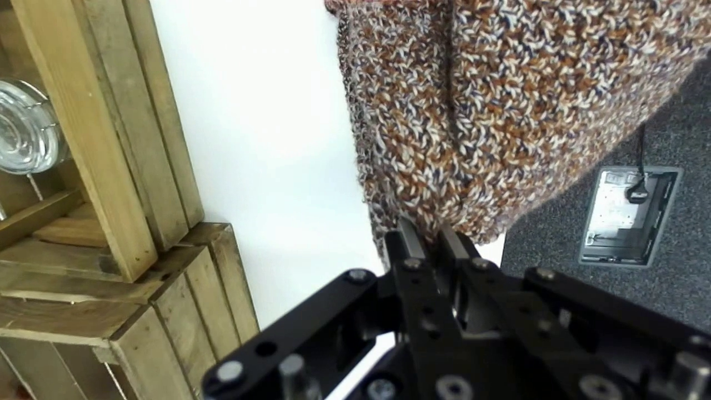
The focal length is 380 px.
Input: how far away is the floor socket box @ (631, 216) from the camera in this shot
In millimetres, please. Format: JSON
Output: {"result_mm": 1140}
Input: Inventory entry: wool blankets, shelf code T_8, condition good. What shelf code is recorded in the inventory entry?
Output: T_8
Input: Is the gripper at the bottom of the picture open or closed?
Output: Closed or nearly closed
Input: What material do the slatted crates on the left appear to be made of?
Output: The slatted crates appear to be made of wood.
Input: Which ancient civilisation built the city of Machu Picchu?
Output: The Inca civilisation
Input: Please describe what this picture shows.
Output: A black robotic gripper reaches toward a multicoloured knitted fabric on a white surface, with wooden crates and a glass jar on the left and a dark carpet with a recessed floor box on the right.
